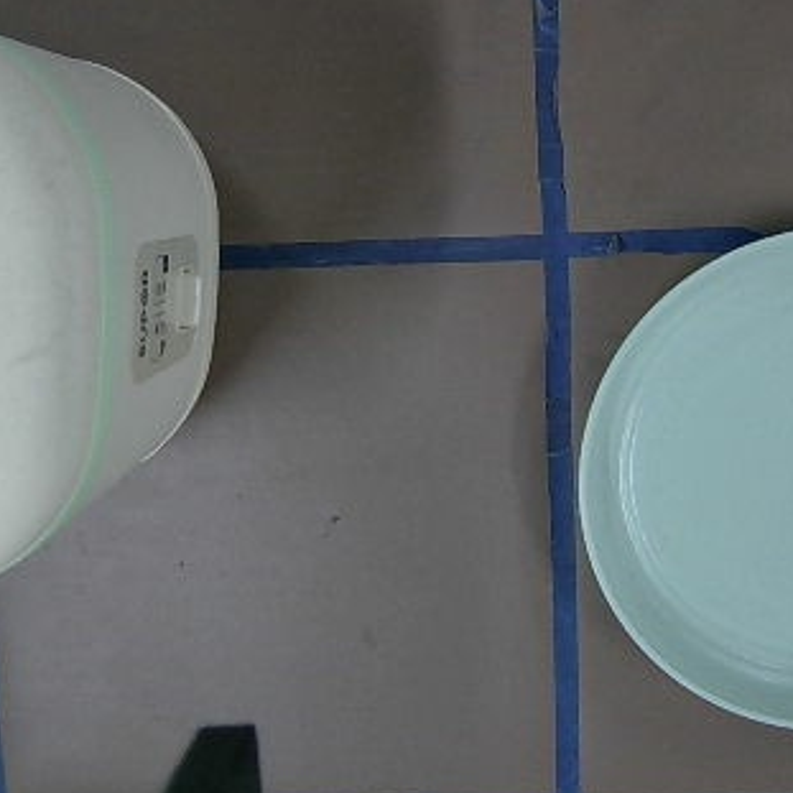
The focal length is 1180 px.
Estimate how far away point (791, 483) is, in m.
0.479
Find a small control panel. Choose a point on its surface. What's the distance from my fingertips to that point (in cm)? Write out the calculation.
Where the fingertips would meet: pixel (615, 751), depth ≈ 16.0 cm
Small control panel: pixel (164, 307), depth ≈ 38.1 cm
Forward = object depth - fingertip depth = 38.1 - 16.0 = 22.1 cm
Right of the fingertips ≈ -13.1 cm
Down from the fingertips ≈ -6.0 cm
Total distance = sqrt(forward^2 + right^2 + down^2) = sqrt(22.1^2 + (-13.1)^2 + (-6.0)^2) = 26.4 cm
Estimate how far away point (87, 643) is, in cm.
49.9
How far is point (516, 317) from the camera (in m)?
0.480
